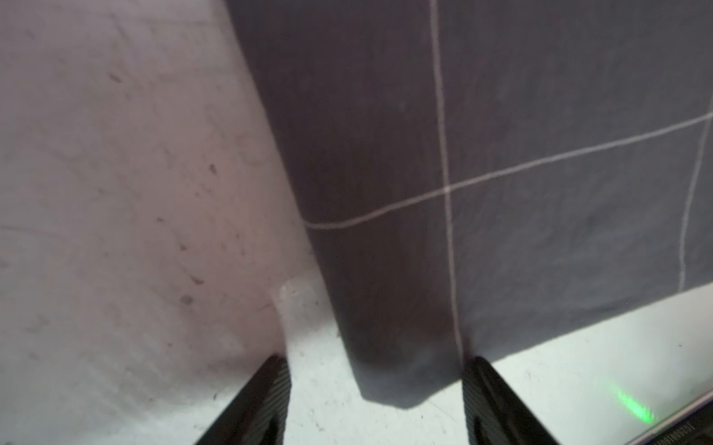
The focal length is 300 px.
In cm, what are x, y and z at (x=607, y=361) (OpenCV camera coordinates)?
(12.8, 6.6, 15.0)

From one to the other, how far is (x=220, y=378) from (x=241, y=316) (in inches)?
0.87

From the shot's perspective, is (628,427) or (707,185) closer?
(707,185)

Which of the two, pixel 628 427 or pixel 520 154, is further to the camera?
pixel 628 427

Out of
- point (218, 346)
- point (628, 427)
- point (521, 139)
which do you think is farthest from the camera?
point (628, 427)

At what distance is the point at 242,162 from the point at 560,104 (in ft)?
0.239

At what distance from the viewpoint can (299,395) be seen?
4.18 inches

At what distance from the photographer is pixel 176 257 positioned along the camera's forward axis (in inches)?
2.99

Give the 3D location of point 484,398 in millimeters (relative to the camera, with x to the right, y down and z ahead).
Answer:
(32, 41, 76)

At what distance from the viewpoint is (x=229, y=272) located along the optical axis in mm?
81

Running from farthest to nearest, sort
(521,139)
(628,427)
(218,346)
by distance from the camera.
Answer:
(628,427)
(218,346)
(521,139)

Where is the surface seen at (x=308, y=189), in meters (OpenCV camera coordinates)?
(-0.011, -0.008, 0.073)

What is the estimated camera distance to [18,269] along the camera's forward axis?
6.9 cm

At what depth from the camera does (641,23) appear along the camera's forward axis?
0.195 feet

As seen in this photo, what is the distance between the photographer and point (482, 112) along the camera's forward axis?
0.205 ft

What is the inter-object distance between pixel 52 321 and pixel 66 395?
2.3 centimetres

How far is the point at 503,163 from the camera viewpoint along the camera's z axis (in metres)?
0.069

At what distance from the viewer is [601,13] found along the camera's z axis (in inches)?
2.25

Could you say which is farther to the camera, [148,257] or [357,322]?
[357,322]

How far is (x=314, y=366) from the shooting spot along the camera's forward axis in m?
0.102

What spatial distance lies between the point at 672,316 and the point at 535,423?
0.490 feet

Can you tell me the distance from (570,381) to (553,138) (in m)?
0.139

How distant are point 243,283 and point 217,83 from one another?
47 millimetres
